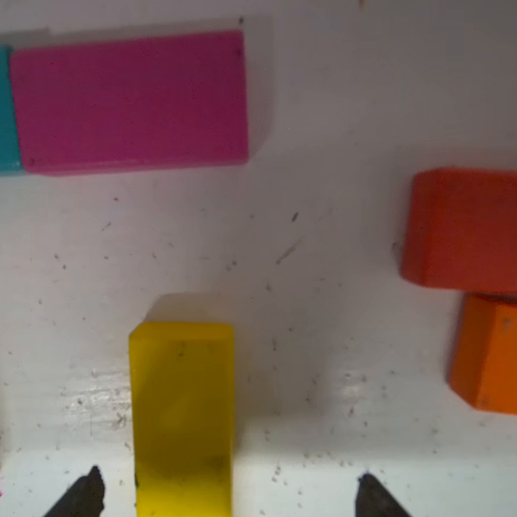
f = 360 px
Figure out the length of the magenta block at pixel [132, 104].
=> My estimate is 2.3 inches.
